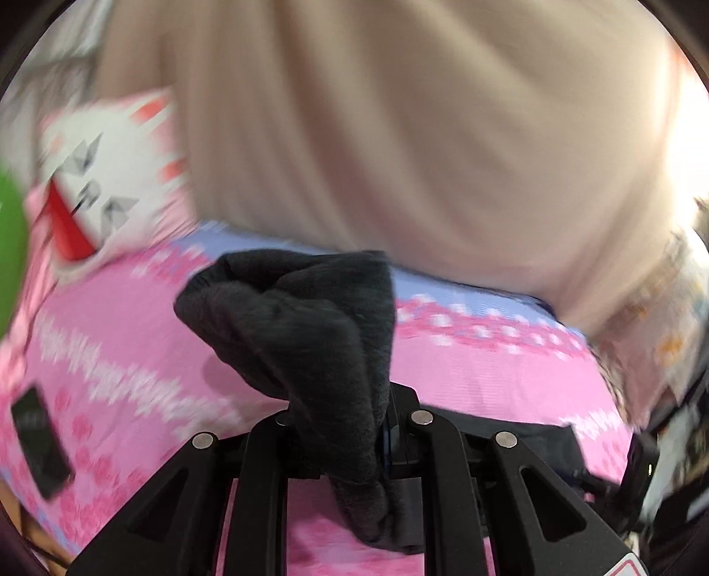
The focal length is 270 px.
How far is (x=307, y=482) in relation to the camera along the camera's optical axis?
235 millimetres

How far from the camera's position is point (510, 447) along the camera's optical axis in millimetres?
62

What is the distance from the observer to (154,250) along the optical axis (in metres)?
0.447

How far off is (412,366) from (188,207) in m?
0.562

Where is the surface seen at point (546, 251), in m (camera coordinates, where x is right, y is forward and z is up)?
(0.436, 0.506, 0.106)

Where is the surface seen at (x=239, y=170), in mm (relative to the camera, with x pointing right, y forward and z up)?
(-229, 462, 251)

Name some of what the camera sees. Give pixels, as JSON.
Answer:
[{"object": "pants", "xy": [309, 319]}]

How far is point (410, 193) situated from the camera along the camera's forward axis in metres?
0.443

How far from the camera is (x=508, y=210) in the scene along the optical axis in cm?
43.6

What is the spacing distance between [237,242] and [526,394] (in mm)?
666

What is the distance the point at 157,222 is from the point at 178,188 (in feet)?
0.284

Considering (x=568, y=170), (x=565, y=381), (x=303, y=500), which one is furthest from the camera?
(x=565, y=381)

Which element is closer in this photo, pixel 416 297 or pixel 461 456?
pixel 461 456

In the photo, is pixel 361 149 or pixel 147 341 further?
pixel 361 149

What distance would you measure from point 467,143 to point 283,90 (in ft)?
1.004

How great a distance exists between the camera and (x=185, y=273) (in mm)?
428

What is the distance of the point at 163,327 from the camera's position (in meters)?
0.327

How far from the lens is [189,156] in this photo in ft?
1.447
